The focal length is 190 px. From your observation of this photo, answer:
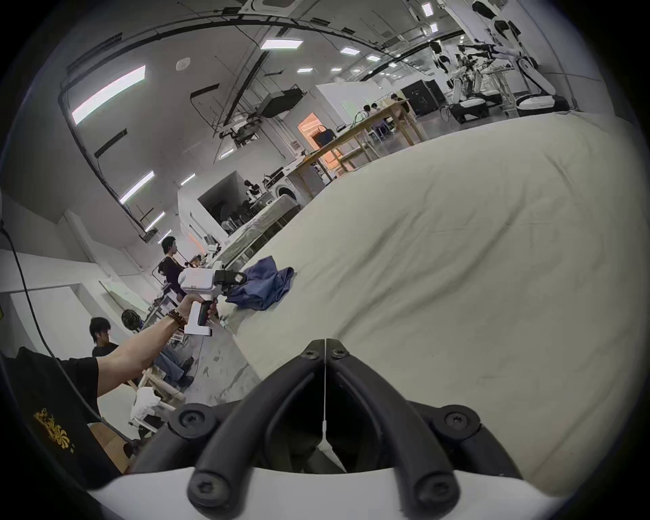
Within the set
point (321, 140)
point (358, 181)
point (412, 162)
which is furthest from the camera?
point (321, 140)

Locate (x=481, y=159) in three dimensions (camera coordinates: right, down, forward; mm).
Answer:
(408, -262, 345)

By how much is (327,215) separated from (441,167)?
0.451 metres

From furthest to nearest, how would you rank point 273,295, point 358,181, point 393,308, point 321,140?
point 321,140 → point 358,181 → point 273,295 → point 393,308

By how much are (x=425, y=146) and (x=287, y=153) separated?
7760 mm

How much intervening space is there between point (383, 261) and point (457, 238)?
0.418 ft

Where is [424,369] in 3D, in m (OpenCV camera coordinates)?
(0.096, 0.105, 0.151)

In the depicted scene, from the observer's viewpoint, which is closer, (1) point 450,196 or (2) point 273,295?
(1) point 450,196

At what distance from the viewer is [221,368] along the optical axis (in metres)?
1.280

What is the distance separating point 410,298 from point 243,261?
1748 mm

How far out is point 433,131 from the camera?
2840 millimetres

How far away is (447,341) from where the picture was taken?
156mm

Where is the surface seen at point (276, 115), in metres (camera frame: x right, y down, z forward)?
(-1.845, -5.453, 5.749)

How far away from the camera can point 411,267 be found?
0.864 feet

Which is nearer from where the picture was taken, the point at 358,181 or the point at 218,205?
the point at 358,181

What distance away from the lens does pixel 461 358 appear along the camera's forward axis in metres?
0.134

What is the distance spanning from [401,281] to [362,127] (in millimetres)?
1845

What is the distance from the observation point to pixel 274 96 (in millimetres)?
4637

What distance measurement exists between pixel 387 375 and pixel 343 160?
333.9 cm

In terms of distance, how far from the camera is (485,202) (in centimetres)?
24.7

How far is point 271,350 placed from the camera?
312 mm

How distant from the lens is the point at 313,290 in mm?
383

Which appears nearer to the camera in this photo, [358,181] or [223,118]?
[358,181]
